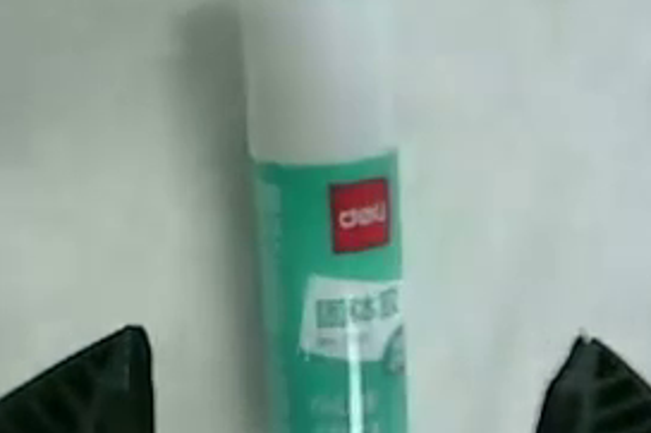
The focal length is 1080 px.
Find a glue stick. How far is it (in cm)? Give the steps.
Location: (317, 46)
Opposite edges: (261, 290), (399, 281)
Span in pixels = sqrt((399 - 261)**2 + (290 - 281)**2) = 138 px
Real span ~ 2.0 cm
Distance from the camera = focal length * real span / span in pixels = 1080 * 2.0 / 138 = 15.7 cm
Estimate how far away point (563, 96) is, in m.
0.161
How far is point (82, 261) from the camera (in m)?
0.163
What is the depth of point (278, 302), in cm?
16.0
